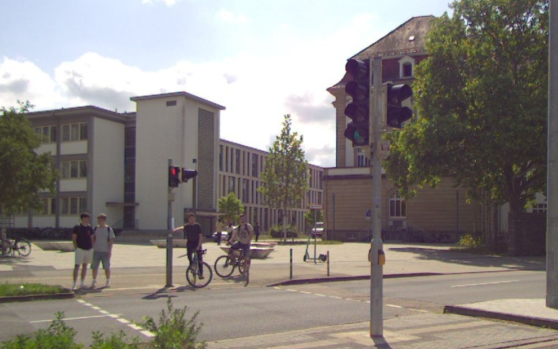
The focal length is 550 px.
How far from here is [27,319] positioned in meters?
8.51

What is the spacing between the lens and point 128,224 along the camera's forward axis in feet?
175

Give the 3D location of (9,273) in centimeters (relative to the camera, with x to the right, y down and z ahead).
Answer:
(-745, 267, 1583)

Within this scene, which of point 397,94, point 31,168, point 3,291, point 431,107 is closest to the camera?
point 397,94

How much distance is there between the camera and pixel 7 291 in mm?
12173

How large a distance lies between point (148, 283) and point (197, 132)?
1602 inches

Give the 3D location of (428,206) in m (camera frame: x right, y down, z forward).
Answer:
(13.44, 2.75, 48.80)

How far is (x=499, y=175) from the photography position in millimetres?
32551

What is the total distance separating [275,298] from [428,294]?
10.8 ft

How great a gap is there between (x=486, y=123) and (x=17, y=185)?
951 inches

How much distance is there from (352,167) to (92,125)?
78.2ft

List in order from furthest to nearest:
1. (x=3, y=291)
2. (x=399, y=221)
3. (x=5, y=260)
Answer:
(x=399, y=221) > (x=5, y=260) > (x=3, y=291)

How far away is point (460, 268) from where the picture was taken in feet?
64.9

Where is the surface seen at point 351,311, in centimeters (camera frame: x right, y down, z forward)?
(122, 220, 909)

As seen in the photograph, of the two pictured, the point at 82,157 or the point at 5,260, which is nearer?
the point at 5,260

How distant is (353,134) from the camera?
7.23 meters

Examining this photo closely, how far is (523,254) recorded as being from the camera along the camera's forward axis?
27370 mm

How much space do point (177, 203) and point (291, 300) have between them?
4100cm

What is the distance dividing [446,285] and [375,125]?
25.3 feet

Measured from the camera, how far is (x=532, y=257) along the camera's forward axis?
25305mm

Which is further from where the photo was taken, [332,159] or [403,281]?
[332,159]

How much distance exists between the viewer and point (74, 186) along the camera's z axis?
167ft

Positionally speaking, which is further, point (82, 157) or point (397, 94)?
point (82, 157)
